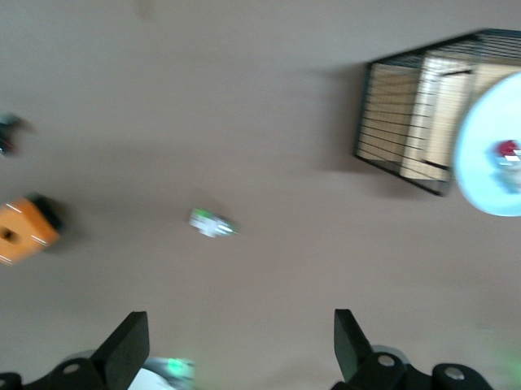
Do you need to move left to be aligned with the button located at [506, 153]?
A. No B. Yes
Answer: A.
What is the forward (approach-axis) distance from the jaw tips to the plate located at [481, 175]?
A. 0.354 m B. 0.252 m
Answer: B.
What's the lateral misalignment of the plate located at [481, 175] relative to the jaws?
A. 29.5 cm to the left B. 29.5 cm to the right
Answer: B.
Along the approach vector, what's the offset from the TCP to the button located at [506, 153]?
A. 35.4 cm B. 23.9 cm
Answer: B.
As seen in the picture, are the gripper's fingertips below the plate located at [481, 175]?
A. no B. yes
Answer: B.
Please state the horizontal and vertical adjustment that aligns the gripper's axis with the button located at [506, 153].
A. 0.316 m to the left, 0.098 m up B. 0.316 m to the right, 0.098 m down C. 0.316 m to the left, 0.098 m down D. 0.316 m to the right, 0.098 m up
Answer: D.
